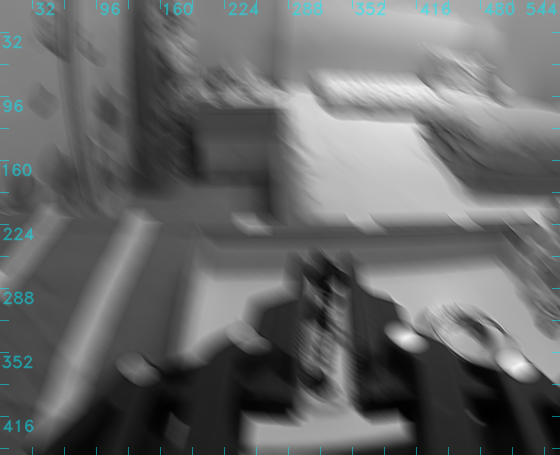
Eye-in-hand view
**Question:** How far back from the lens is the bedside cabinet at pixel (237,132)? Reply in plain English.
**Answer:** Measured from the camera, the bedside cabinet at pixel (237,132) is 1.91 metres away.

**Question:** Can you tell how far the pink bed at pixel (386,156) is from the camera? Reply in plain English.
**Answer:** Seen from the camera, the pink bed at pixel (386,156) lies at a depth of 1.32 metres.

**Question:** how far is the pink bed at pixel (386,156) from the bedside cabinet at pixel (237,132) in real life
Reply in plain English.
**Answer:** The distance separating the bedside cabinet at pixel (237,132) and the pink bed at pixel (386,156) is roughly 0.90 metres.

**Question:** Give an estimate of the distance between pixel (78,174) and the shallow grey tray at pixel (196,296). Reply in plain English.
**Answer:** From pixel (78,174) to the shallow grey tray at pixel (196,296) it is 1.41 metres.

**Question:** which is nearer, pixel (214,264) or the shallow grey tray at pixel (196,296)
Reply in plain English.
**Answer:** Between pixel (214,264) and the shallow grey tray at pixel (196,296), the one that comes first in depth is the shallow grey tray at pixel (196,296).

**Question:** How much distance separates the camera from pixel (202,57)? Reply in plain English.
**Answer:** The camera sees pixel (202,57) at a depth of 1.98 metres.

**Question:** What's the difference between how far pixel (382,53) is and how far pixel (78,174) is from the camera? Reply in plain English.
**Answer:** The range offset of pixel (382,53) beyond pixel (78,174) is 0.52 metres.

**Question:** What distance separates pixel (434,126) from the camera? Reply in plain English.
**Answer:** From the lens, pixel (434,126) is about 1.44 metres away.

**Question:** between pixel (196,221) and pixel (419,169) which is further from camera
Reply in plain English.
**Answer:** Of pixel (196,221) and pixel (419,169), the one with the larger depth is pixel (419,169).

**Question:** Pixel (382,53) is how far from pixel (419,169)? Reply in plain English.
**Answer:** A straight line from pixel (419,169) to pixel (382,53) would be 1.08 metres long.

